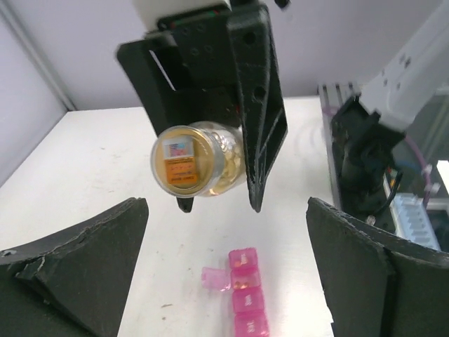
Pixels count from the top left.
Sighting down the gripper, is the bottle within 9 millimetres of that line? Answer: No
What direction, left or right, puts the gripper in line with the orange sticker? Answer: left
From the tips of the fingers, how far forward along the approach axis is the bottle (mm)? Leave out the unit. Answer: 20
